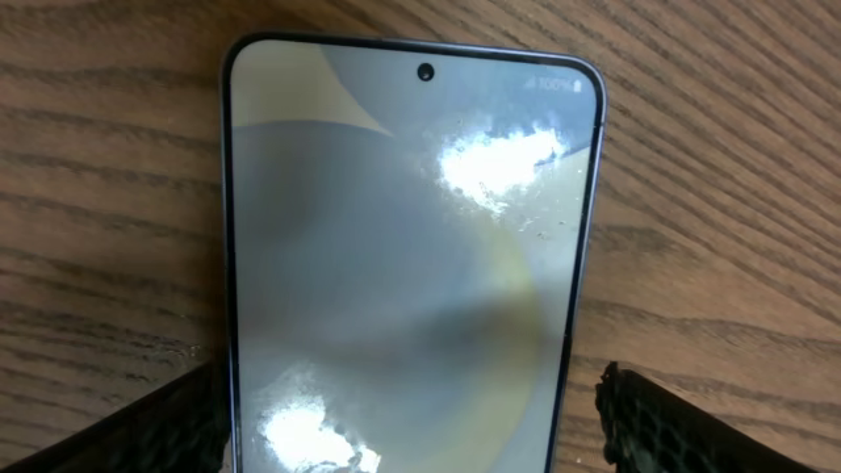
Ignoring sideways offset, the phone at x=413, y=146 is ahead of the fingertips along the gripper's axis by 1.5 centimetres.
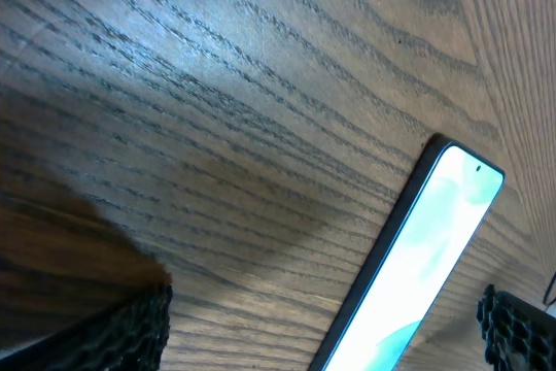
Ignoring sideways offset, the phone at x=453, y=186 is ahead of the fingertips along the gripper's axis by 6.7 centimetres.
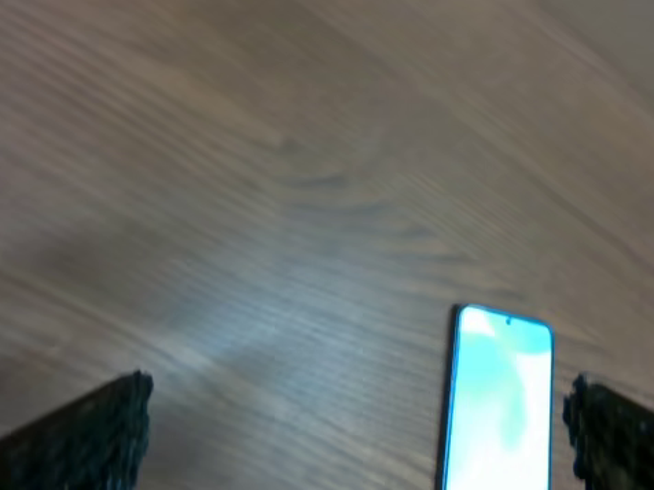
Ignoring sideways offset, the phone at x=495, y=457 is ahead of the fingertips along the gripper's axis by 10.1 centimetres.
